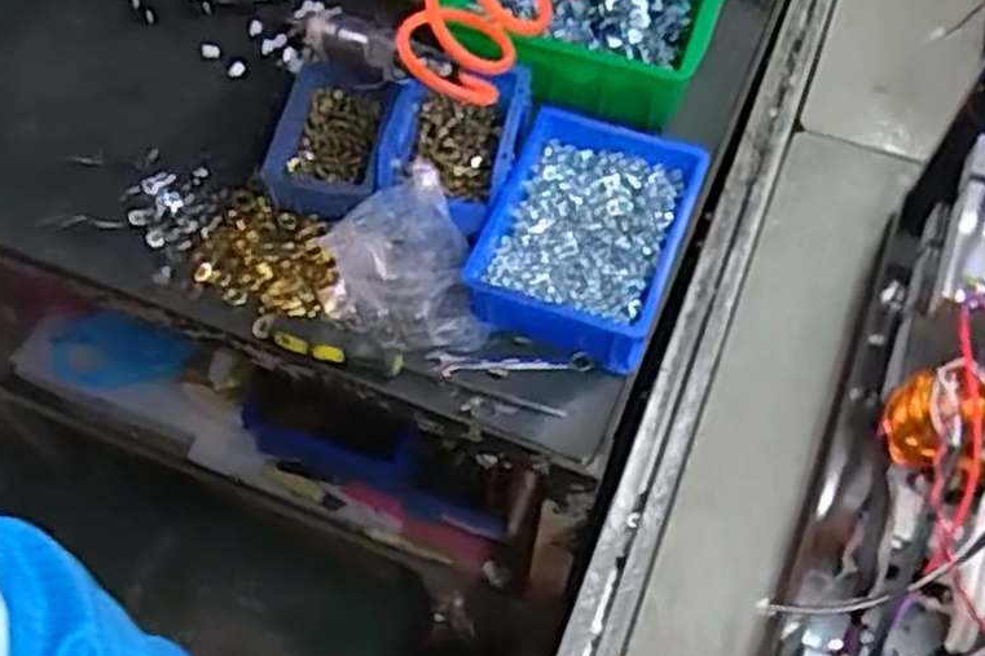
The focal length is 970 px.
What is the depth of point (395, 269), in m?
0.743
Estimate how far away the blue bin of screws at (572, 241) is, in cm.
80.5
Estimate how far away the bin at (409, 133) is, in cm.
82.5
